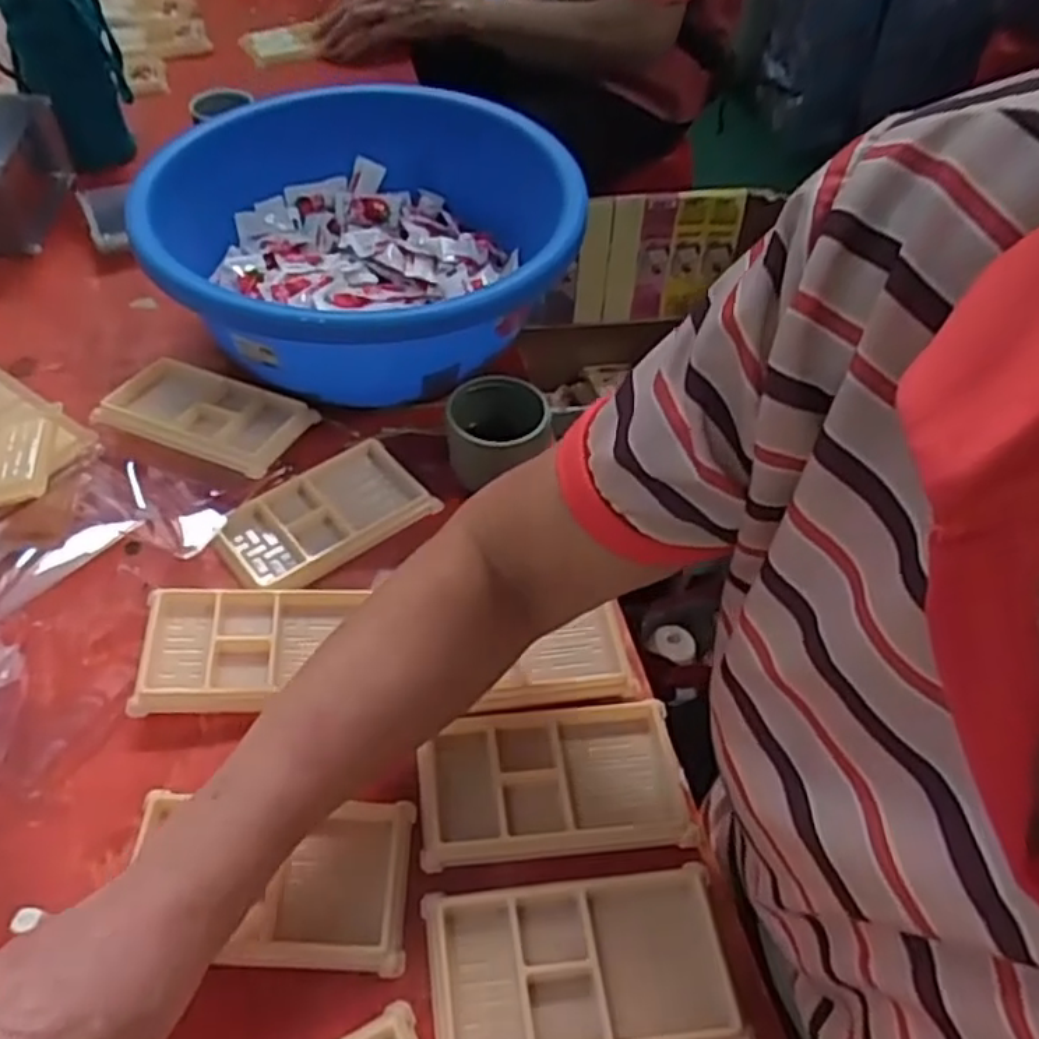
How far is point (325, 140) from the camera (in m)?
0.600
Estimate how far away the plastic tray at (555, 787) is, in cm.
44.8
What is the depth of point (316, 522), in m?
0.554
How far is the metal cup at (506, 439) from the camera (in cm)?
57.2
